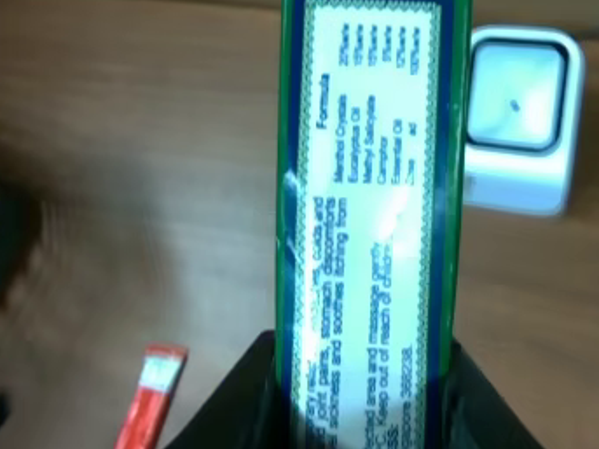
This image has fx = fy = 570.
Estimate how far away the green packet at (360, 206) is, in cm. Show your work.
True size ≈ 2.5 cm
Opposite edges: (279, 204), (460, 210)
Apparent size = √((460 − 279)² + (210 − 204)²) = 181 px
Depth = focal length × true size ÷ apparent size = 570 × 2.5 ÷ 181 = 7.9 cm
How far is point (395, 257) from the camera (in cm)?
7.6
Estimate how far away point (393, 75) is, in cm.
7.5
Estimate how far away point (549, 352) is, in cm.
40.0
